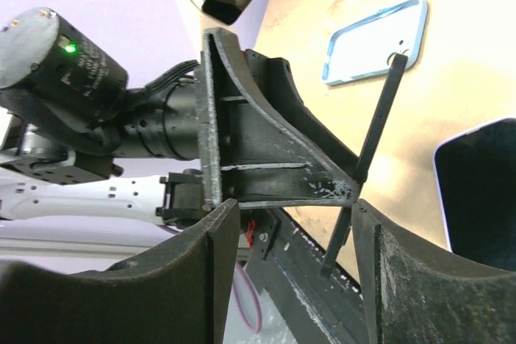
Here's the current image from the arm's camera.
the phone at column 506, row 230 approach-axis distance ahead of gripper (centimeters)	2
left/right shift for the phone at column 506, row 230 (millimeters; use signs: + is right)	142
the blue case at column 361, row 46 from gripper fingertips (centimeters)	31
